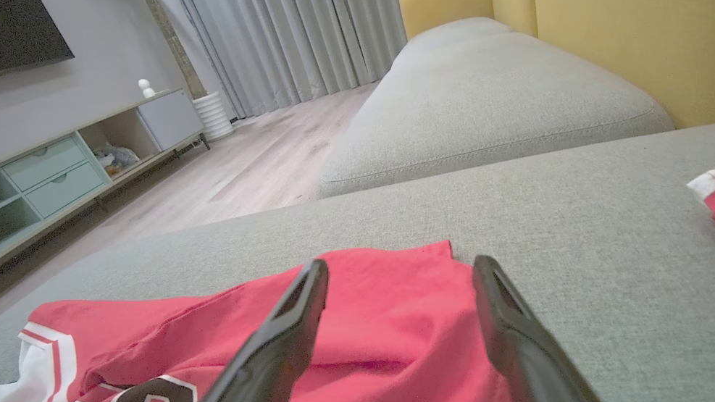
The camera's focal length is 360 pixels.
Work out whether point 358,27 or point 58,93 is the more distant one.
Point 358,27.
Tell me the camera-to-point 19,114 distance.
2.13 meters.
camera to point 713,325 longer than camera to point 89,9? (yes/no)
No.
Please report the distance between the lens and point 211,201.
1.81 meters.
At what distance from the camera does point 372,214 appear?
0.33 meters.
